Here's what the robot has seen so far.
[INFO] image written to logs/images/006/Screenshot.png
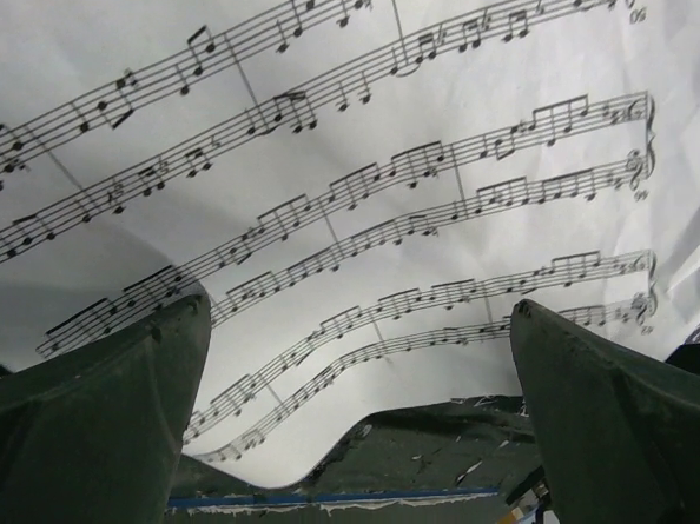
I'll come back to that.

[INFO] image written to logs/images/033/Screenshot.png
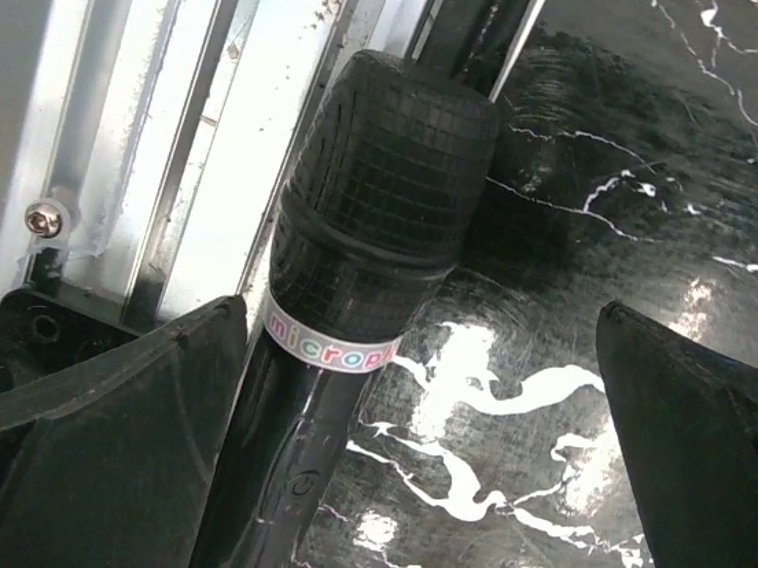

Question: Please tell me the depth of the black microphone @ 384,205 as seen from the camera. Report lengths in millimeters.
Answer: 127 millimeters

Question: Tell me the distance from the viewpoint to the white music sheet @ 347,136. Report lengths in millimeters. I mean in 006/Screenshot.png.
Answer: 134 millimeters

